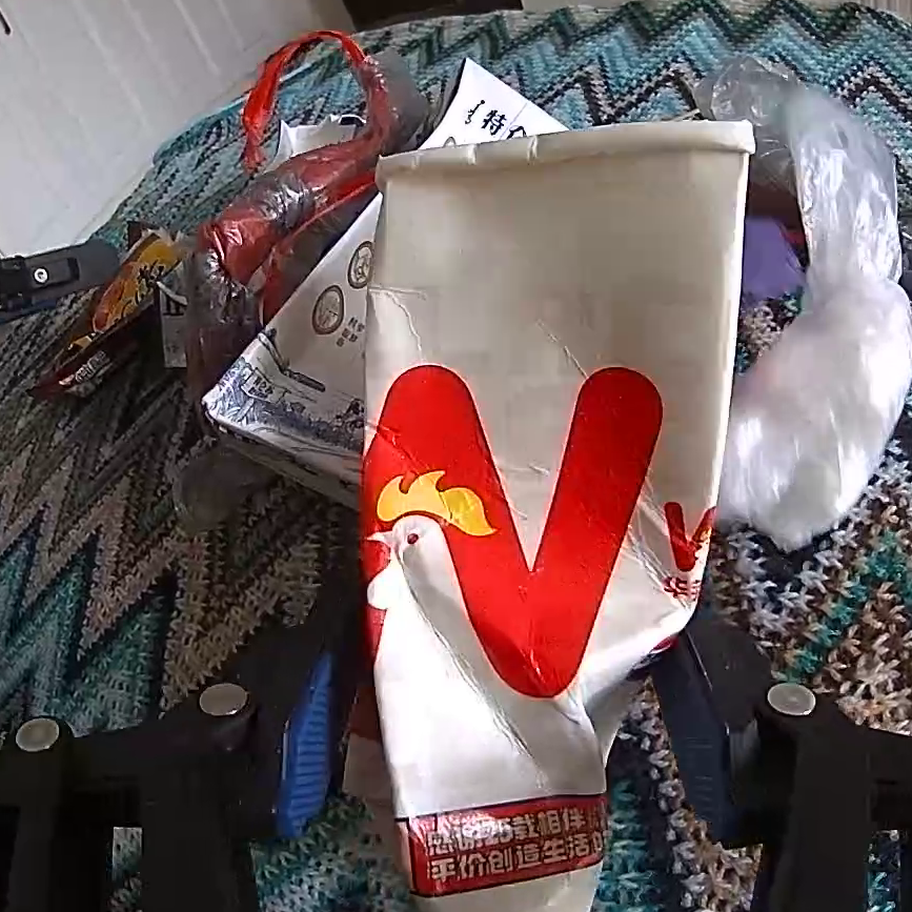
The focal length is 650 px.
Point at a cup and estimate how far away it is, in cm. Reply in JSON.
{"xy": [546, 451], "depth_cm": 9.1}
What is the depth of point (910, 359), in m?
0.107
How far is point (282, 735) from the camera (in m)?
0.069
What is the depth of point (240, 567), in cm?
15.5
